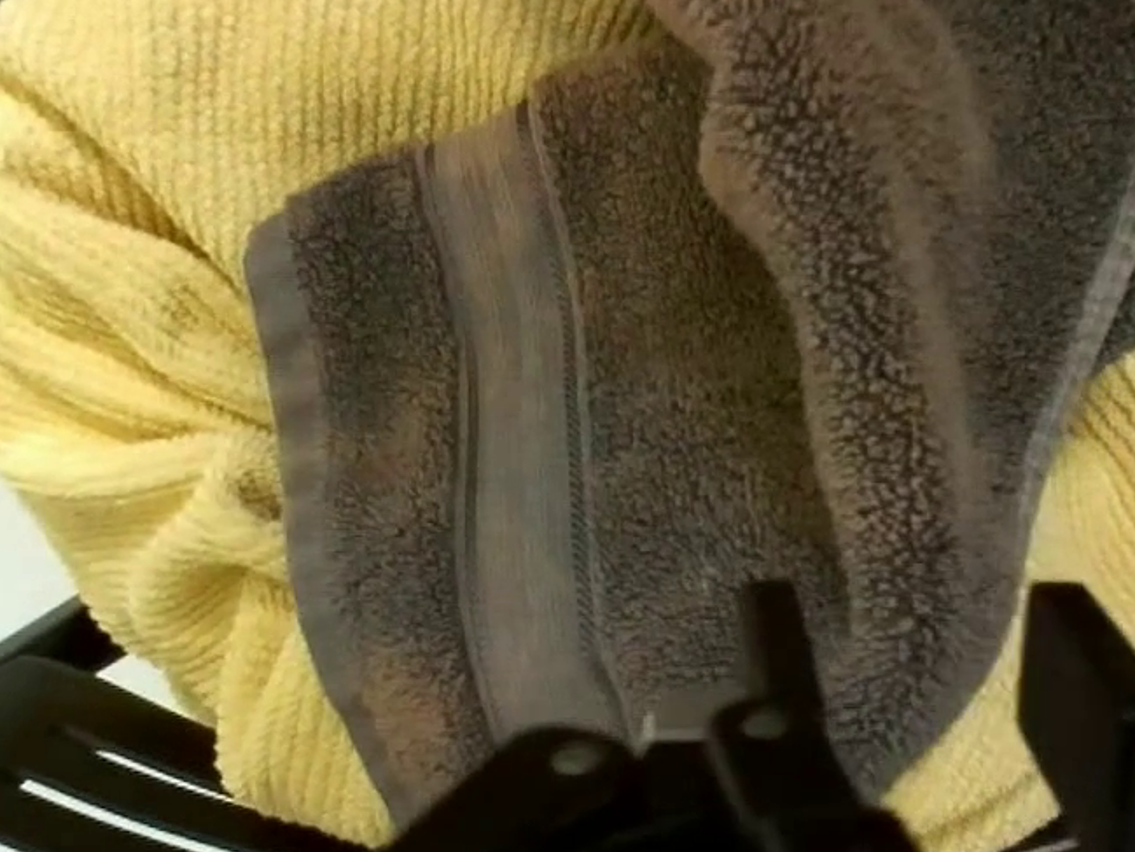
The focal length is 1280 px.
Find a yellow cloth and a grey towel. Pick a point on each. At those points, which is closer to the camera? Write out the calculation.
Yellow cloth: pixel (273, 25), depth ≈ 36.6 cm
Grey towel: pixel (693, 328), depth ≈ 33.2 cm
Comparison: 33.2 < 36.6
Closer: grey towel
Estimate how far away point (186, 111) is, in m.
0.372
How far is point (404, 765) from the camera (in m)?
0.328
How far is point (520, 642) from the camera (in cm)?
31.8
